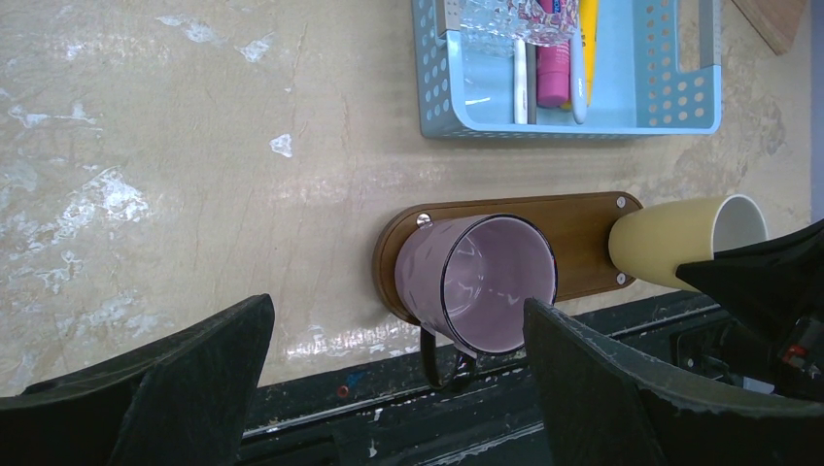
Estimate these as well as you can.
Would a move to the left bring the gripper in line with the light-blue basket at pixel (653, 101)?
No.
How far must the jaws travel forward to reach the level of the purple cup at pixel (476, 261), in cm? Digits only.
13.3
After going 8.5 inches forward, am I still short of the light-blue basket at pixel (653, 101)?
Yes.
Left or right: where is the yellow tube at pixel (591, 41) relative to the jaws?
right
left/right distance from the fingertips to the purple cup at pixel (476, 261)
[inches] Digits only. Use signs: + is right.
2.2
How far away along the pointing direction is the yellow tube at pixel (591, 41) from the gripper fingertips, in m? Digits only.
0.314
